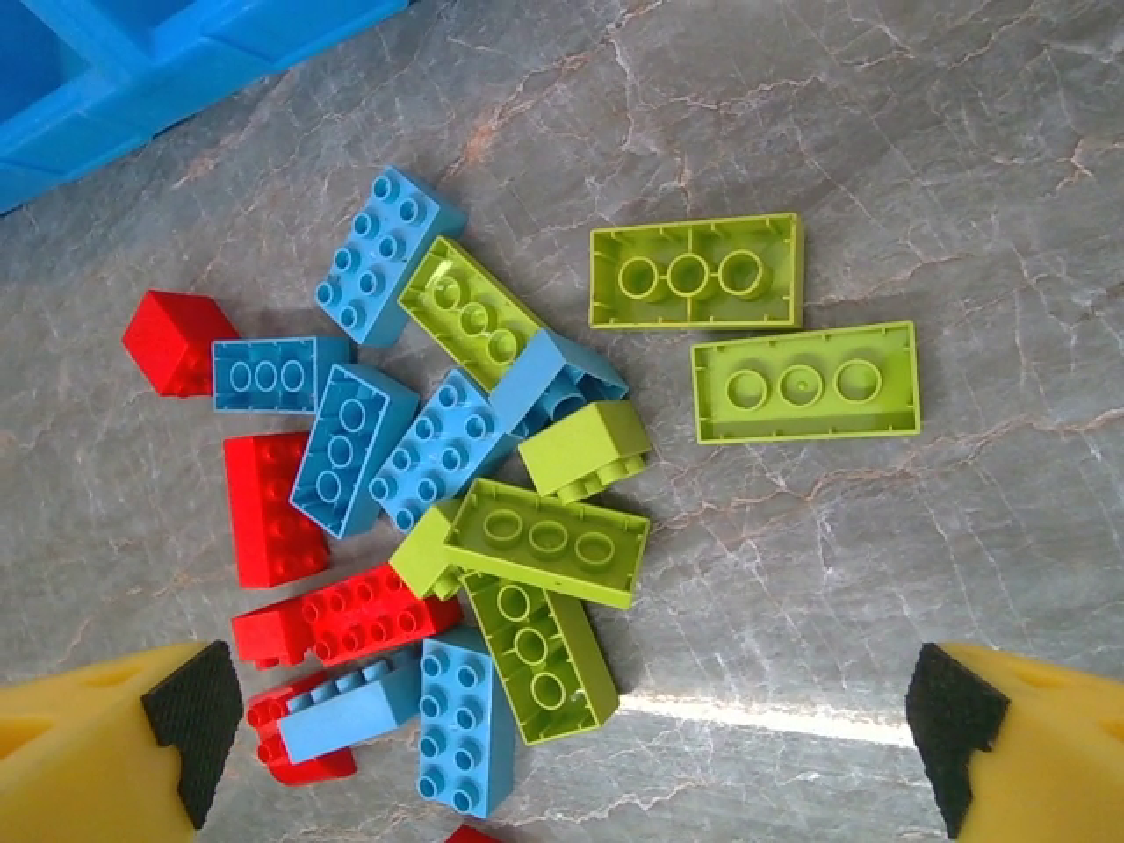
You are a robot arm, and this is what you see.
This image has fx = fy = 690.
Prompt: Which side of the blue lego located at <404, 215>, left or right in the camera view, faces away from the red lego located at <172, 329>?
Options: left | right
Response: right

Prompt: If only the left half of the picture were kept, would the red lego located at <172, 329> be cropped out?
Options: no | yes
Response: no

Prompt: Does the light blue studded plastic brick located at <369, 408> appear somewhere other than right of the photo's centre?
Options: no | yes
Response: yes

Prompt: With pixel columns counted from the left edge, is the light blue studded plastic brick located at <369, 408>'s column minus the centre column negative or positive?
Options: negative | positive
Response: negative

